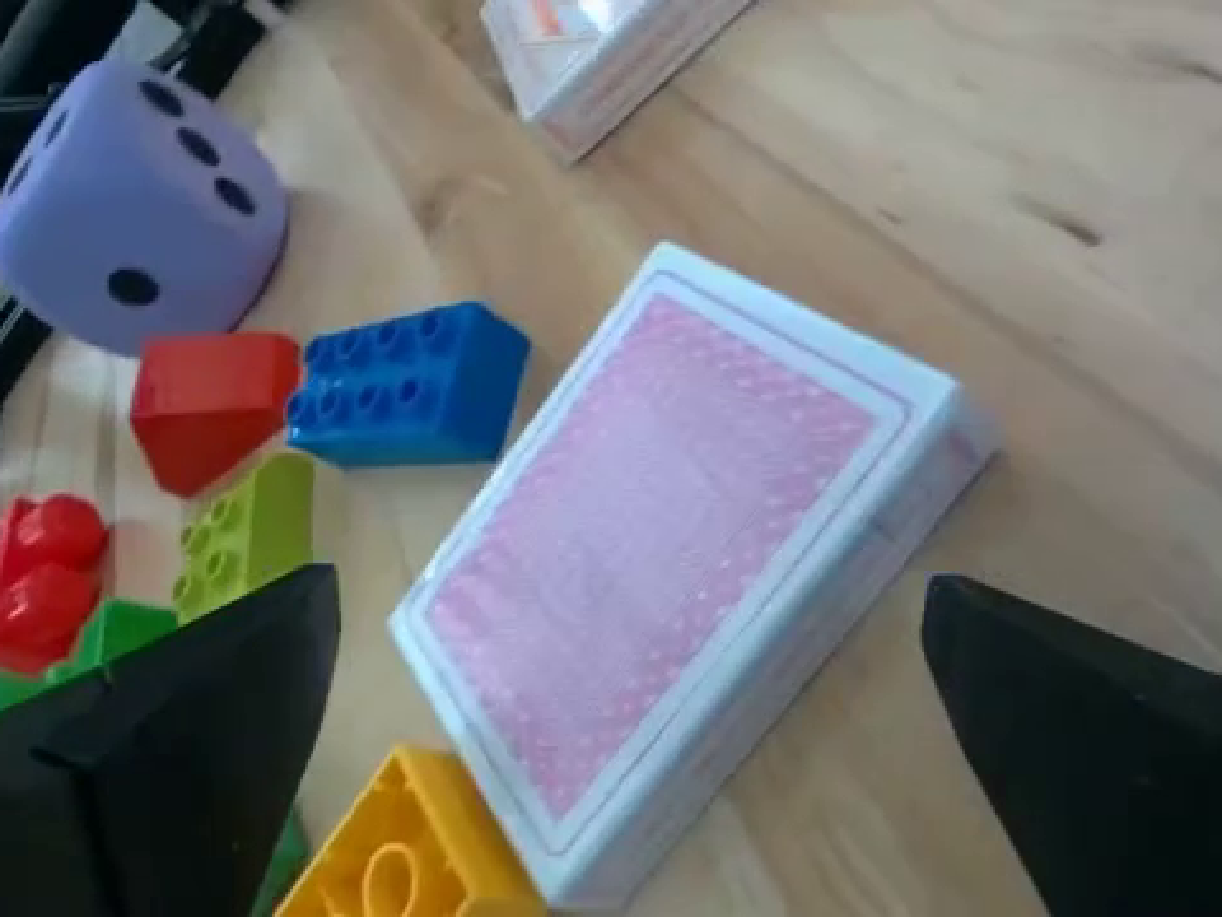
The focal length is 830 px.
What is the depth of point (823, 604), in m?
0.112
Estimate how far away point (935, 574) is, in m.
0.116
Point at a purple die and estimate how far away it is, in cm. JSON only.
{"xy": [136, 238], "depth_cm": 28.2}
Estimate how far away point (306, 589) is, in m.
0.097
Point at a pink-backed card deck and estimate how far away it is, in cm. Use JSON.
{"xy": [737, 469], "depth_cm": 12.0}
